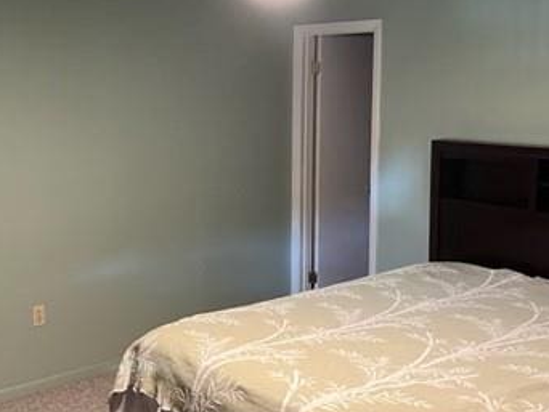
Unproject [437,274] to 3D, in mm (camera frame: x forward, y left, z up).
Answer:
(3744, -787, -334)

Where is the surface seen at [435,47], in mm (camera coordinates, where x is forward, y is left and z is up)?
(4124, -873, 870)

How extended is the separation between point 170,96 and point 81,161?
26.7 inches

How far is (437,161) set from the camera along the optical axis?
4089 mm

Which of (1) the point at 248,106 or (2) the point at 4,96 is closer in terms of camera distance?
(2) the point at 4,96

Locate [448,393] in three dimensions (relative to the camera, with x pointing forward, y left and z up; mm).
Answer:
(2305, -513, -558)

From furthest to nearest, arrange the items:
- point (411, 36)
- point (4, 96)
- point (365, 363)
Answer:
1. point (411, 36)
2. point (4, 96)
3. point (365, 363)

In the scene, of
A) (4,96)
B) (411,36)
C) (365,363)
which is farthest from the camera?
(411,36)

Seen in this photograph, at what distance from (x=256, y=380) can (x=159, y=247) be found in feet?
6.65

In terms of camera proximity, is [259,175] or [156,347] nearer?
[156,347]

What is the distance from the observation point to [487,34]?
3.92 metres

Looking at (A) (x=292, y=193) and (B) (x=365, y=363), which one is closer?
(B) (x=365, y=363)

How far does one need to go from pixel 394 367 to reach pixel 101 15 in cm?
241

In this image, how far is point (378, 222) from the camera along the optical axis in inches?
177

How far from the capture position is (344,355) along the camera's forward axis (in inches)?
102

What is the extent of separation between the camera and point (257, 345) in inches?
105

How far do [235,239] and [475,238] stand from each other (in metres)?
1.46

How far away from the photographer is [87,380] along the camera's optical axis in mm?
4025

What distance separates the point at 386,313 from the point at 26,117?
197 centimetres

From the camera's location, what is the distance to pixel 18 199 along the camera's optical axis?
364 cm

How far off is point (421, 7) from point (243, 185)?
1.49 meters

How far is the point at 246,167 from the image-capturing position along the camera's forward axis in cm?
467

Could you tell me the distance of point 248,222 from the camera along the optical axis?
4.75 m
